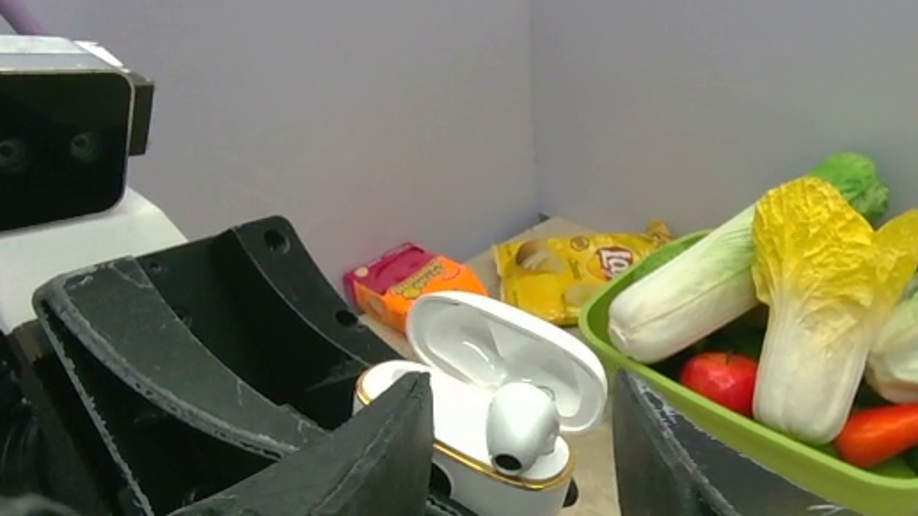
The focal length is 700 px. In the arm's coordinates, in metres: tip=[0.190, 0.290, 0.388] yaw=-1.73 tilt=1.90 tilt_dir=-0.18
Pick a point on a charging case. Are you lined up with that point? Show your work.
Charging case: pixel (478, 344)
Where the gripper would land if it went straight down: (518, 387)
Offset right in the image ≈ -0.009 m
Offset up in the image ≈ 0.019 m
Image right, in the arm's axes = (cos(yaw), sin(yaw)) = (cos(-1.73), sin(-1.73)) = (-0.159, -0.987)
Image up, in the arm's axes = (-sin(yaw), cos(yaw)) = (0.987, -0.159)
Move = offset right × image right + offset up × image up = -0.009 × (-0.159, -0.987) + 0.019 × (0.987, -0.159) = (0.020, 0.006) m
Target = tip + move = (0.190, 0.290) + (0.020, 0.006) = (0.210, 0.296) m
Distance to move = √(0.020² + 0.006²) = 0.021 m
Lined up (within 0.02 m)? 0.021 ≥ 0.02, so no
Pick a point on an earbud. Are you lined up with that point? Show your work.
Earbud: pixel (521, 412)
Where the gripper would land if it went straight down: (518, 387)
Offset right in the image ≈ 0.001 m
Offset up in the image ≈ -0.008 m
Image right, in the arm's axes = (cos(yaw), sin(yaw)) = (cos(-1.73), sin(-1.73)) = (-0.159, -0.987)
Image up, in the arm's axes = (-sin(yaw), cos(yaw)) = (0.987, -0.159)
Move = offset right × image right + offset up × image up = 0.001 × (-0.159, -0.987) + (-0.008) × (0.987, -0.159) = (-0.008, 0.000) m
Target = tip + move = (0.190, 0.290) + (-0.008, 0.000) = (0.182, 0.290) m
Distance to move = √((-0.008)² + 0.000²) = 0.008 m
Lined up (within 0.02 m)? 0.008 < 0.02, so yes
